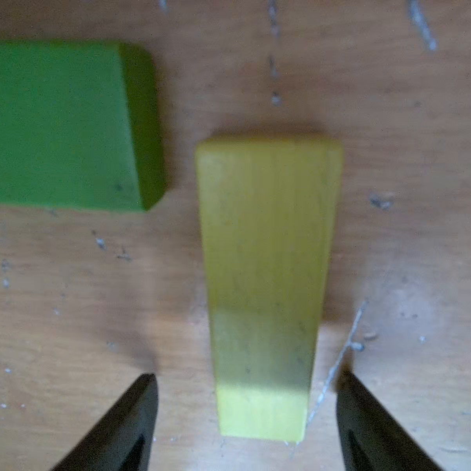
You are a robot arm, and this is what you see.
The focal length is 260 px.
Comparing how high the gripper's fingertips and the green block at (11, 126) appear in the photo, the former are lower.
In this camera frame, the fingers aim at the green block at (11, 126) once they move up.
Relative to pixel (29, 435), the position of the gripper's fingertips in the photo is higher.
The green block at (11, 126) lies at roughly 2.0 inches from the camera.
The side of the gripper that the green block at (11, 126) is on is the left.
